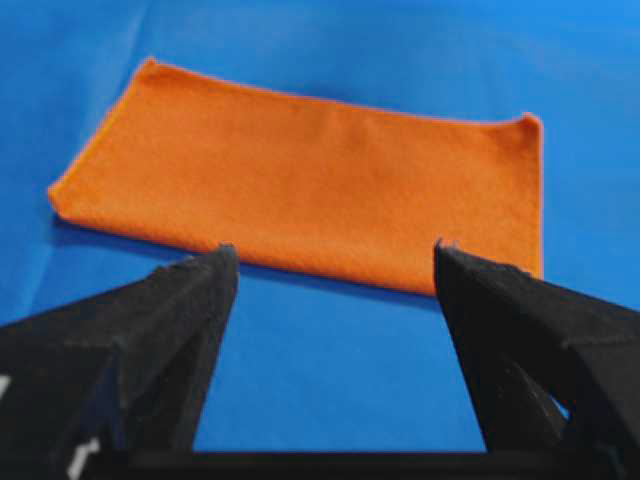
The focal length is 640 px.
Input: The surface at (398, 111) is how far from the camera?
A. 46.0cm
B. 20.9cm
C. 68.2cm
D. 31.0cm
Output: A
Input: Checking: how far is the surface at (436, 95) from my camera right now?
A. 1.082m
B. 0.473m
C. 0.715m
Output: B
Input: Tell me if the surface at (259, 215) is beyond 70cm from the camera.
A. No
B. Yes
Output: A
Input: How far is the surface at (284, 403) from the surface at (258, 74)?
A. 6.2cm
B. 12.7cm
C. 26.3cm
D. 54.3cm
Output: C
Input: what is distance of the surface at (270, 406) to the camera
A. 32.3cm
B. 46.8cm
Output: A
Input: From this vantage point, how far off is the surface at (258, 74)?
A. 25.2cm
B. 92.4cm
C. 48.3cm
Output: C
